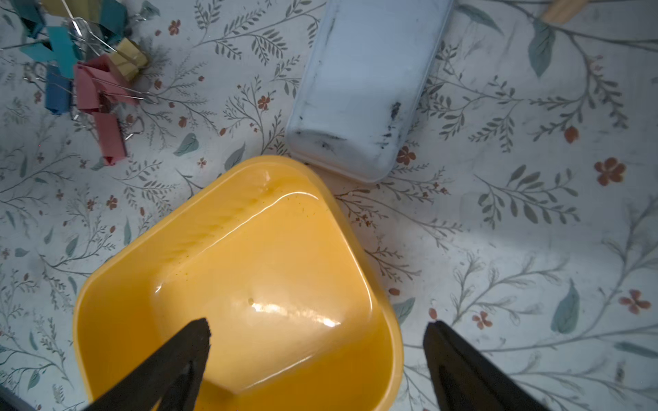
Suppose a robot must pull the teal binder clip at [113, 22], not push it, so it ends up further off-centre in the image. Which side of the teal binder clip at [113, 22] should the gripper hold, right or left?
Left.

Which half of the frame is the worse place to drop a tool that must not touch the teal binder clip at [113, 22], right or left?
Left.

